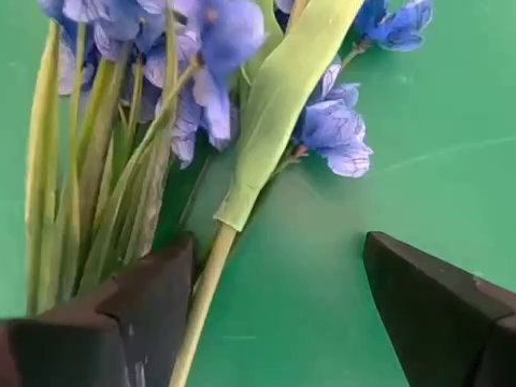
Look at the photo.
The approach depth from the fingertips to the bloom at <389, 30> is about 3 centimetres.
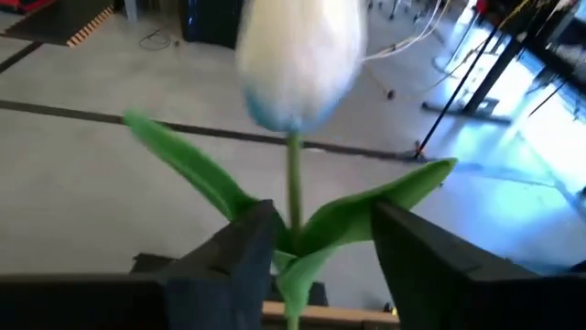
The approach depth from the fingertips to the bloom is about 2 centimetres.
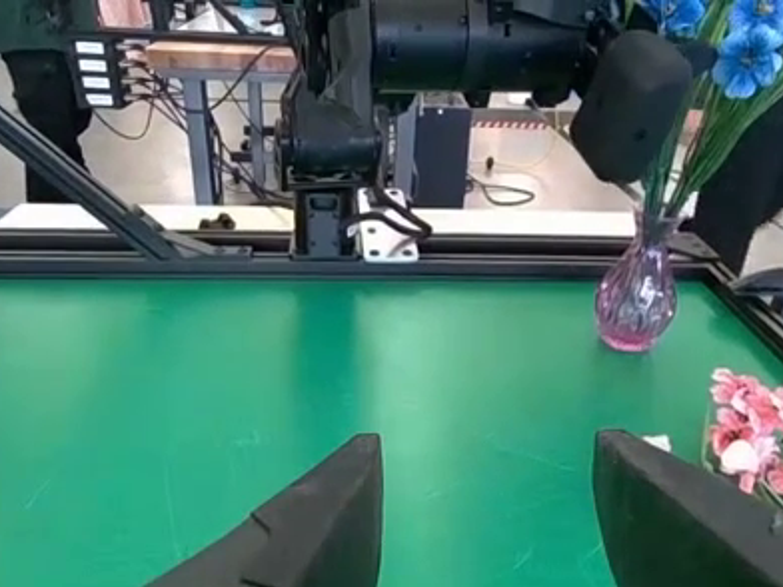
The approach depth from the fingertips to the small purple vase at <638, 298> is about 38 centimetres.
